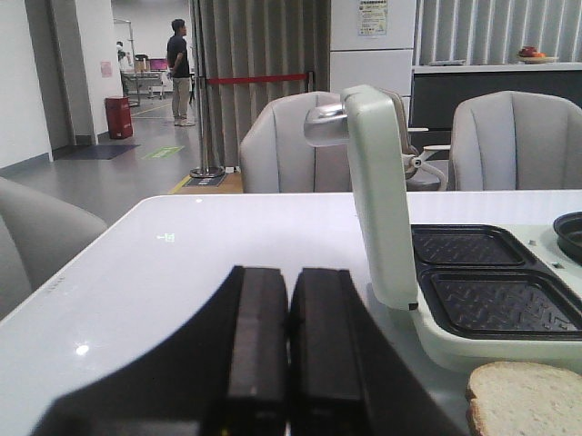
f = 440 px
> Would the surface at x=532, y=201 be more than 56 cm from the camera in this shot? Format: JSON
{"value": true}
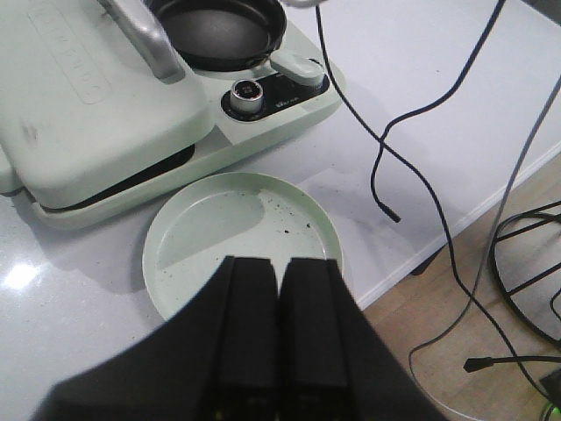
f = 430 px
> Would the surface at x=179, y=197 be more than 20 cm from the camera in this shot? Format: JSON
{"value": true}
